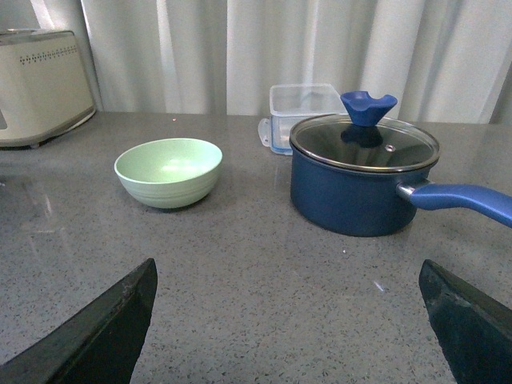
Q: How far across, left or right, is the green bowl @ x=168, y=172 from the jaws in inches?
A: Left by 5.5 in
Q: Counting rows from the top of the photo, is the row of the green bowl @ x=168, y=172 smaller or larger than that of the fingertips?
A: Smaller
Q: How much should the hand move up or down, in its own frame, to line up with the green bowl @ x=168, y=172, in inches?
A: Down by 5.3 in
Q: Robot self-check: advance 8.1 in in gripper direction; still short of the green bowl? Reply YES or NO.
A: YES
